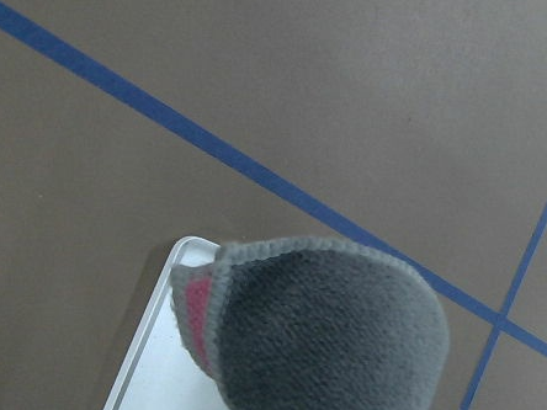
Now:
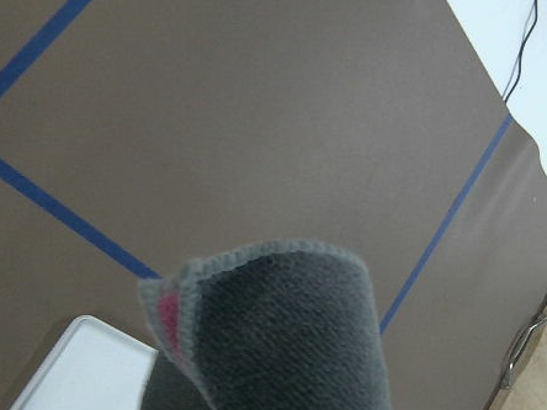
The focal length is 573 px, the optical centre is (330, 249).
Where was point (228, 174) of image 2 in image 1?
[339, 17]
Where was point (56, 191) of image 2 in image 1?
[116, 62]
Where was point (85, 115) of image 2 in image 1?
out of view
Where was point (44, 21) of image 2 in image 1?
out of view
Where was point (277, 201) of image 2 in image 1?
[405, 51]
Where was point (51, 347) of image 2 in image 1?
[152, 286]
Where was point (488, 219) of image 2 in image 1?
out of view
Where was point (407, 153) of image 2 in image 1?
out of view
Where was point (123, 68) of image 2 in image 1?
out of view
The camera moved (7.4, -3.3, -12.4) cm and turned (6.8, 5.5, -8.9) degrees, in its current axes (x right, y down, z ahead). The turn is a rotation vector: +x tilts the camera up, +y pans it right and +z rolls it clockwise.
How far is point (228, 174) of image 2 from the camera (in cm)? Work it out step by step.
Same point in image 1: (339, 17)
Lens distortion: small
Without the rotation = (339, 17) rotated by (-6.8, -5.5, 8.9) degrees = (314, 92)
Shift in x = 314 - 228 = 86 px
Pixels from centre = 314 - 330 = -16 px
Depth = (focal length · move right - pixels from centre · move ahead) / shift = (573 · 7.4 - (-16) · (-12.4)) / 86 = (4240.2 - 198.4) / 86 = 4041.8 / 86 = 47.0 cm
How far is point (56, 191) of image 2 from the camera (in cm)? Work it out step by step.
Same point in image 1: (116, 62)
Lens distortion: small
Without the rotation = (116, 62) rotated by (-6.8, -5.5, 8.9) degrees = (87, 94)
Shift in y = 94 - 191 = -97 px
Pixels from centre = 94 - 249 = -155 px
Depth = (focal length · move down - pixels from centre · move ahead) / shift = (573 · (-3.3) - (-155) · (-12.4)) / (-97) = (-1890.9 - 1922) / (-97) = -3812.9 / (-97) = 39.3 cm
